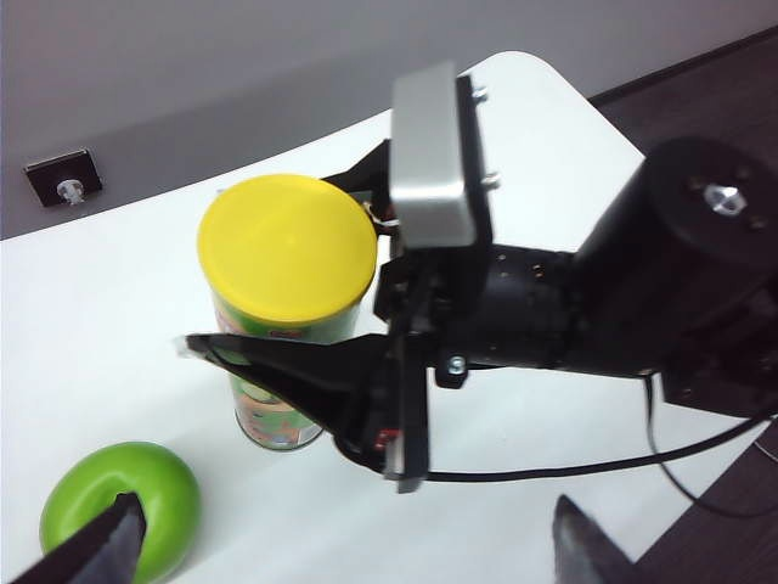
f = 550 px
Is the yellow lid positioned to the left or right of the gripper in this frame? left
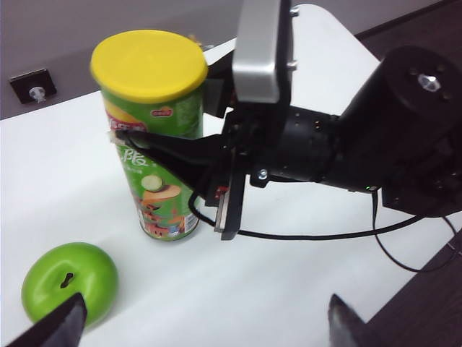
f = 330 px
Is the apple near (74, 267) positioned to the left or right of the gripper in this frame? left
